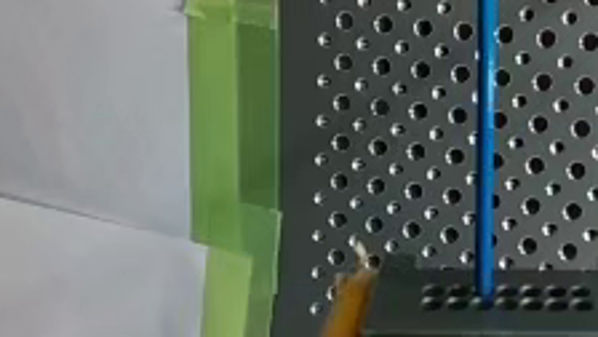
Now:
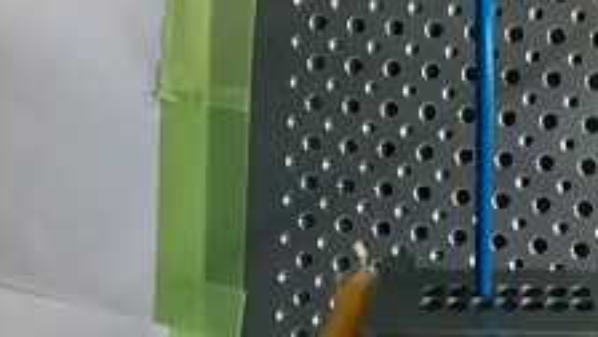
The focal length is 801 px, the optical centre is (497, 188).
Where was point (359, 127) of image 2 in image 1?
[392, 46]
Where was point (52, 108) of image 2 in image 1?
[75, 23]
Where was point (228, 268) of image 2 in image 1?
[263, 189]
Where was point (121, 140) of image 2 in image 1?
[148, 57]
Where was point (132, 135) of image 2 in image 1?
[159, 52]
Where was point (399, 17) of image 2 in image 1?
out of view
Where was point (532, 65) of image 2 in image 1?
out of view
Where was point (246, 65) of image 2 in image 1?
out of view
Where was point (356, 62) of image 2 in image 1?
out of view
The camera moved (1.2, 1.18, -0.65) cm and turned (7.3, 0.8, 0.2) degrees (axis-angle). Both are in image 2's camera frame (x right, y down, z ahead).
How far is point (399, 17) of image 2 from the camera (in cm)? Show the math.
In image 1: out of view, so can't triangulate
Depth by eye ≈ 39.2 cm
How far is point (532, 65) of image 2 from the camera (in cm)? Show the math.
In image 1: out of view, so can't triangulate
Depth by eye ≈ 38.0 cm
